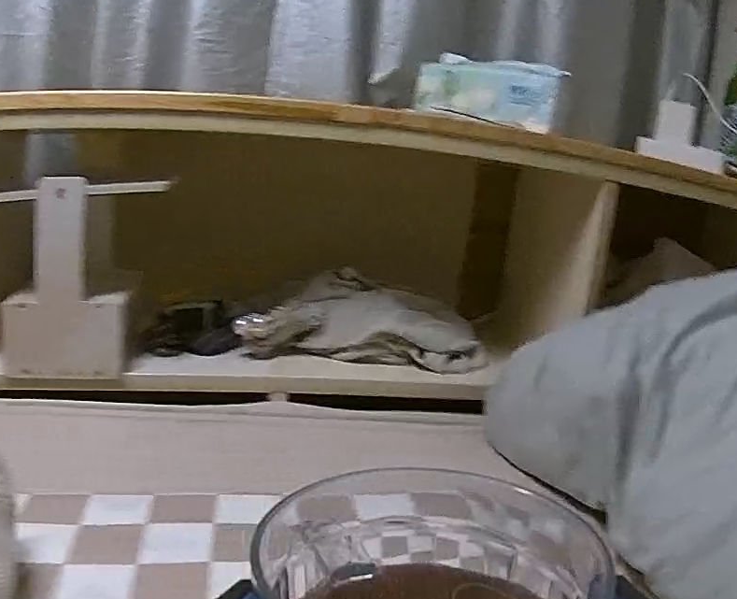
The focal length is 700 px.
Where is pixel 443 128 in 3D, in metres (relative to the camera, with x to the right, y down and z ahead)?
(0.072, -0.174, 0.685)

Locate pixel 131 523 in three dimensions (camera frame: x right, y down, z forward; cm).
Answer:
(-13.6, 12.1, 36.1)

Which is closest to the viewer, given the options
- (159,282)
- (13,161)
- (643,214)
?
(13,161)

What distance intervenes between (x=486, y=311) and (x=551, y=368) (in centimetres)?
40.1

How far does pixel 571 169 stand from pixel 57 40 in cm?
72.0

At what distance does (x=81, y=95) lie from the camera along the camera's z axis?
0.61m

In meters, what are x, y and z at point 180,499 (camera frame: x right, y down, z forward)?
(-0.114, 0.115, 0.393)

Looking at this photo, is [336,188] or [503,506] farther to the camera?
[336,188]

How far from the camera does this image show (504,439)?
64.7cm

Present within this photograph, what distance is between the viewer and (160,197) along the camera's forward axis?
0.88 m

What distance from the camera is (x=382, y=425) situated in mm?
675

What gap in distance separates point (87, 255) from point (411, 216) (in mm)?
463

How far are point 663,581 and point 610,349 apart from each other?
0.733 feet

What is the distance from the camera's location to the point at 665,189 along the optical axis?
0.75 m

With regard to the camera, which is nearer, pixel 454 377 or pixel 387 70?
pixel 454 377

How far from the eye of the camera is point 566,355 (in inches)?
23.76

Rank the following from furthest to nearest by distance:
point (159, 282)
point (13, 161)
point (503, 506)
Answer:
point (159, 282) > point (13, 161) > point (503, 506)

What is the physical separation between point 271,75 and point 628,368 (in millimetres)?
646

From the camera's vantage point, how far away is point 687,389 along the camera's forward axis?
48.3 centimetres

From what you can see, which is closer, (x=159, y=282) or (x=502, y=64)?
(x=502, y=64)

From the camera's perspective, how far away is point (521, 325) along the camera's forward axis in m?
0.91

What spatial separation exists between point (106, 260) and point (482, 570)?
677 millimetres

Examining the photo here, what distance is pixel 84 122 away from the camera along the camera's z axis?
2.032 ft
